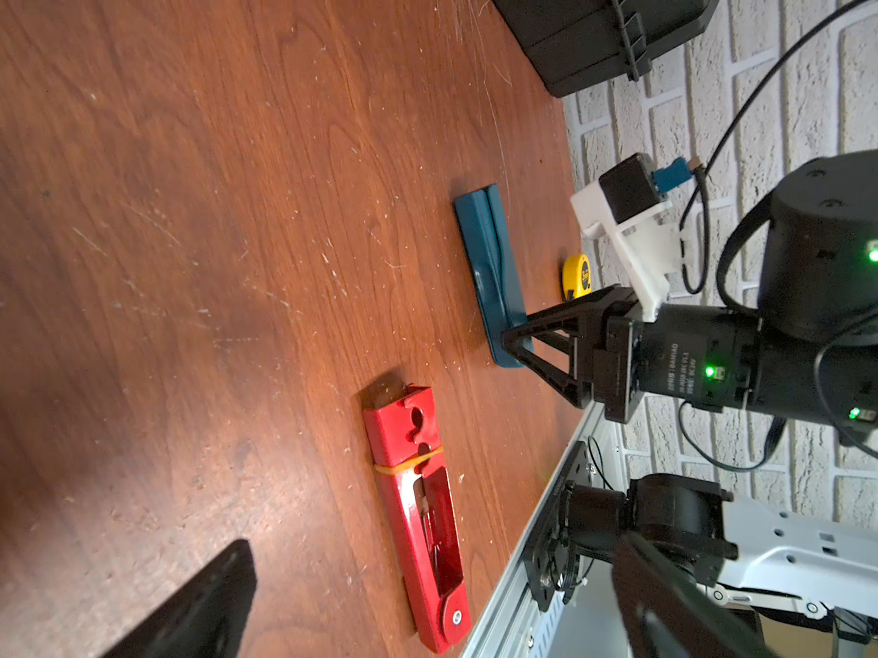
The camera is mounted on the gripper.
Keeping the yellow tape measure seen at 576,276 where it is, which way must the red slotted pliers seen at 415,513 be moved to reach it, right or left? Right.
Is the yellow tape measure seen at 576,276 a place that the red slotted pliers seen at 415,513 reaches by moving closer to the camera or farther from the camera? Farther.
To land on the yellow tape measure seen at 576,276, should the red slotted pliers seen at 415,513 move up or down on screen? Up.
